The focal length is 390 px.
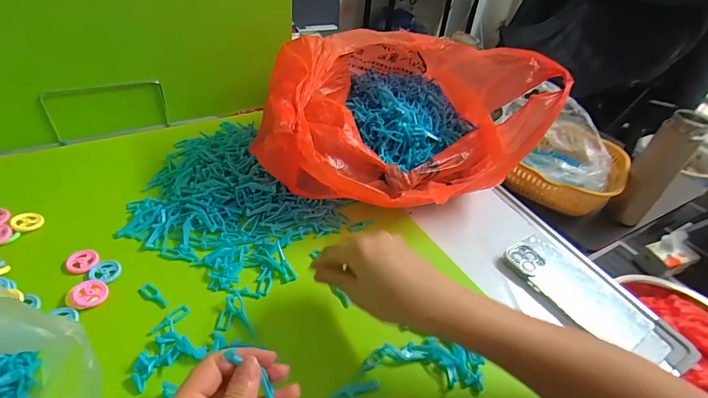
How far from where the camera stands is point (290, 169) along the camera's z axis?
1.543ft

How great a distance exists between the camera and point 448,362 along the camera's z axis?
37.4cm

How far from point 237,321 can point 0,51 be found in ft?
1.749

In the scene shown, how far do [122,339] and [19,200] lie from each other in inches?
9.49

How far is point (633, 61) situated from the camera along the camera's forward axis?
1308 mm

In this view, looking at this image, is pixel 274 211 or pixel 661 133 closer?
pixel 274 211

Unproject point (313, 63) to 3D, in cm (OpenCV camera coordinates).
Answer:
(-5.1, -16.8, 47.9)

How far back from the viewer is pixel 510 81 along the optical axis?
0.567 m

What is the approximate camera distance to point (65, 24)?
0.605m

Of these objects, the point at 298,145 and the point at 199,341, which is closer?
the point at 199,341

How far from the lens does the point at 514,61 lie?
557 mm

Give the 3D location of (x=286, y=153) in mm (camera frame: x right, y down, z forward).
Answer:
(-80, -54, 458)

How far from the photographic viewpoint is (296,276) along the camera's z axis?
0.433 m

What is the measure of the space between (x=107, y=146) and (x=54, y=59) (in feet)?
0.636

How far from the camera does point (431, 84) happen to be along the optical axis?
2.211 feet

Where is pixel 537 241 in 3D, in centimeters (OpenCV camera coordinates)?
(24.4, 5.6, 51.3)

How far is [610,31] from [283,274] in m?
1.486

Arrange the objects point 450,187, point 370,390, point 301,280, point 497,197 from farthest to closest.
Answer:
point 497,197
point 450,187
point 301,280
point 370,390

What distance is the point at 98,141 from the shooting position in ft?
1.830

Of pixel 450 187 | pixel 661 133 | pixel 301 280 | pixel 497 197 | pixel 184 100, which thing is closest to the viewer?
pixel 301 280

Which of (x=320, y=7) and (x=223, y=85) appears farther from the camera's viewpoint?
(x=320, y=7)

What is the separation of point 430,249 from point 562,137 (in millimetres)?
472

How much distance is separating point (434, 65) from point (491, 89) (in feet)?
0.356
